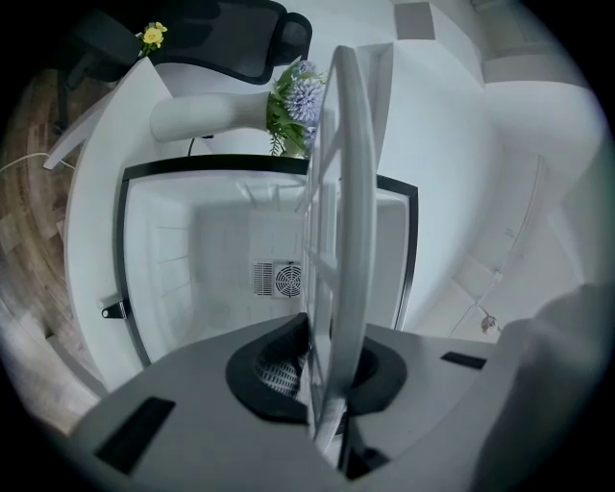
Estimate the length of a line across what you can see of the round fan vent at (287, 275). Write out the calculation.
Real size ≈ 8.5 cm
Endpoints: (287, 264), (287, 296)
Size in the image = 296 − 264 = 32 px
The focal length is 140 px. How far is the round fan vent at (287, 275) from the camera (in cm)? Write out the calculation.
Depth = focal length × real size / size in the image = 140 × 8.5 / 32 = 37.2 cm
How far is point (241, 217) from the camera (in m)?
0.33
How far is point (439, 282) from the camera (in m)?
1.13
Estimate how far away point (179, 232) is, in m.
0.24
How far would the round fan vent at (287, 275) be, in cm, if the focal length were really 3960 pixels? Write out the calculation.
Depth = focal length × real size / size in the image = 3960 × 8.5 / 32 = 1051.9 cm
